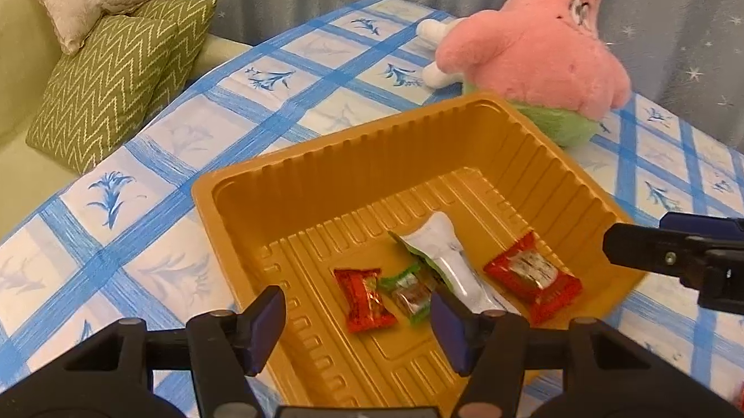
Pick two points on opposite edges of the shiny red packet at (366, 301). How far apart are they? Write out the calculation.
Physical size: about 4.2 cm
Opposite edges: (358, 269), (373, 328)
Apparent size = sqrt((373 - 358)^2 + (328 - 269)^2) = 61 px
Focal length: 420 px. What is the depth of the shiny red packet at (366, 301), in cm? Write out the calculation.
Depth = focal length * physical size / apparent size = 420 * 4.2 / 61 = 28.9 cm
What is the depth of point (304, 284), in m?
0.291
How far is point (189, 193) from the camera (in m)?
0.340
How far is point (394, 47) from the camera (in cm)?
55.6
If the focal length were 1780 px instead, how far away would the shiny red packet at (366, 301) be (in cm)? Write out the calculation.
Depth = focal length * physical size / apparent size = 1780 * 4.2 / 61 = 122.6 cm
